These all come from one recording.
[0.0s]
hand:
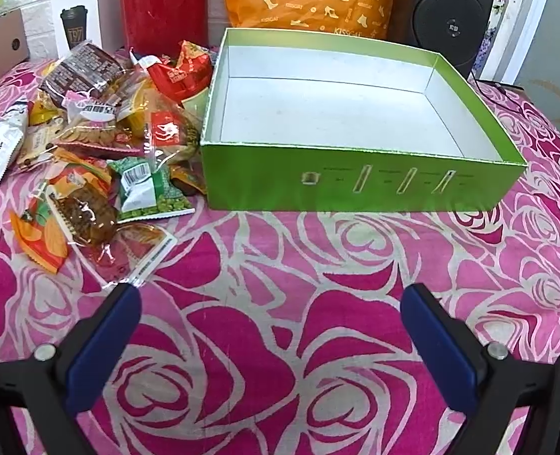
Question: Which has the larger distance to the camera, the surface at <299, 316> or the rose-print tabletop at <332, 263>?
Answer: The rose-print tabletop at <332, 263>.

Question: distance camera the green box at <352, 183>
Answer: 21.7 centimeters.

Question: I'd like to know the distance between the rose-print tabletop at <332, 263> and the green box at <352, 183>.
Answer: 5.9 centimeters.

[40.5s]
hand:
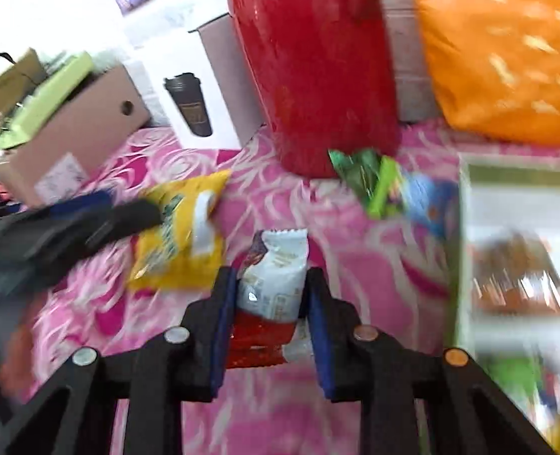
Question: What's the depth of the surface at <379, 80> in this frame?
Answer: 22.3 centimeters.

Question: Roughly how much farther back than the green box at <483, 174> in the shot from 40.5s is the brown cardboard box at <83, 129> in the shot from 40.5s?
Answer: 23.7 centimeters.

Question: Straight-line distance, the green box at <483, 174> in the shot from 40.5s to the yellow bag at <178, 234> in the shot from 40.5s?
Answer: 22.2 centimeters.

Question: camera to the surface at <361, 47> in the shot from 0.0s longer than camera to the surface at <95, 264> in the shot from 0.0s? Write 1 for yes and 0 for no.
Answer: 1

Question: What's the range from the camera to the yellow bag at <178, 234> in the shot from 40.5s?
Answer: 23.7 centimeters.

